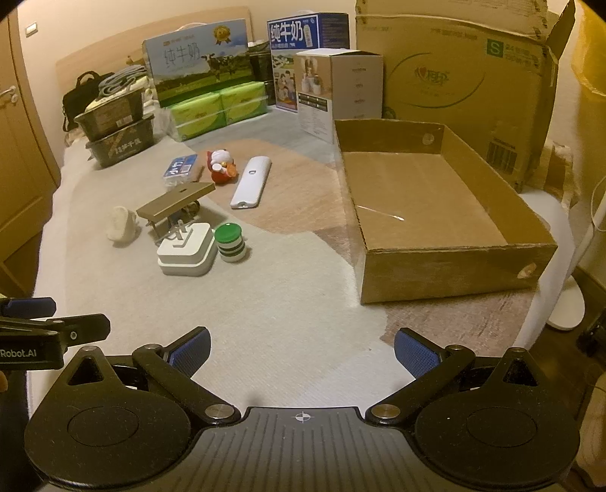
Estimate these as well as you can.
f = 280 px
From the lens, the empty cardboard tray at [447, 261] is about 21.2 cm away.
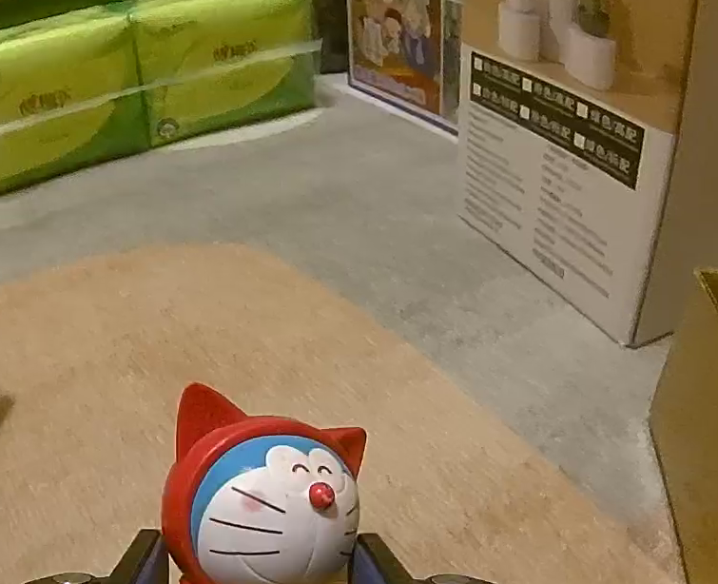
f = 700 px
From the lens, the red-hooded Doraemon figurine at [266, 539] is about 11.9 cm away.
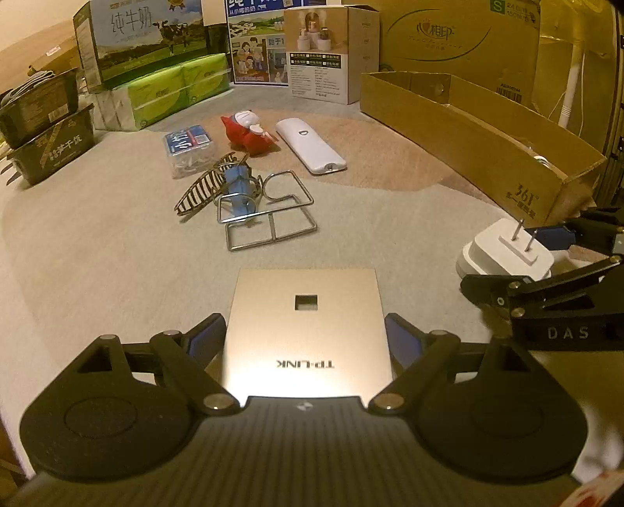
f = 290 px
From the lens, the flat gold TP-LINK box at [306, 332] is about 13.4 cm away.
